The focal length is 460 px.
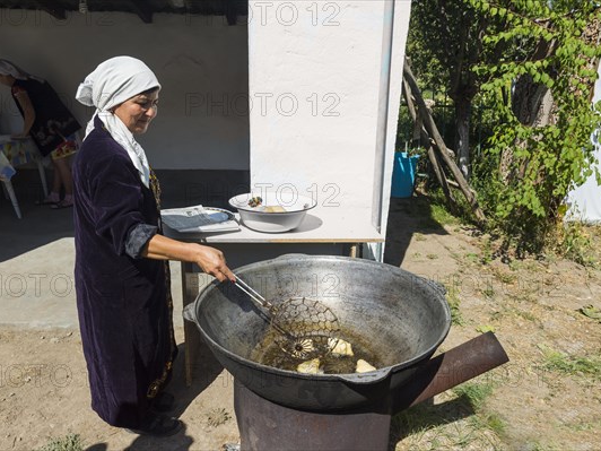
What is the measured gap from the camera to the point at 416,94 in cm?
484

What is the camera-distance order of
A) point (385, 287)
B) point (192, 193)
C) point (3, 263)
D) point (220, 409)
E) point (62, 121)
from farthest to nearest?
point (192, 193), point (62, 121), point (3, 263), point (220, 409), point (385, 287)

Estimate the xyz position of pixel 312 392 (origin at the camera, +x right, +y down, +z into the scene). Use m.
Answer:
(0.04, 0.54, 1.47)

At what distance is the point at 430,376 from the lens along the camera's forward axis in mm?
1811

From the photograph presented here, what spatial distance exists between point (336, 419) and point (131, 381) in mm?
1100

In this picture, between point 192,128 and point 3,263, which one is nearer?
point 3,263

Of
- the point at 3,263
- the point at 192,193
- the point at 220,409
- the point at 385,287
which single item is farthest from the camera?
the point at 192,193

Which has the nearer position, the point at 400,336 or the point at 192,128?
the point at 400,336

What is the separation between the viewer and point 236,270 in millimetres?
1964

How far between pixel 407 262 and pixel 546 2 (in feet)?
8.75

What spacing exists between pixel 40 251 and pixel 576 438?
4772 millimetres

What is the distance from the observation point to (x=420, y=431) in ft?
8.08

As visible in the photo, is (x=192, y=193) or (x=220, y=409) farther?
(x=192, y=193)

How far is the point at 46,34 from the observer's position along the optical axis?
19.7ft

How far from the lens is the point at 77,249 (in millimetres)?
2093

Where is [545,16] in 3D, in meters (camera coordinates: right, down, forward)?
(2.13, -1.82, 4.00)

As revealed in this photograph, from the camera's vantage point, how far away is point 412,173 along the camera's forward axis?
6673mm

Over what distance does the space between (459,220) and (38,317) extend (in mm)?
4680

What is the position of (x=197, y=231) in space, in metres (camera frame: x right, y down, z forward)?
(-0.59, 0.03, 2.63)

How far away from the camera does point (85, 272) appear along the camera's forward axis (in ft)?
6.77

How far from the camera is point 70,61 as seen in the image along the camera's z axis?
20.1 feet

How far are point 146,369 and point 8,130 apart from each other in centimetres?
560

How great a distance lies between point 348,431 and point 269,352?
46 cm
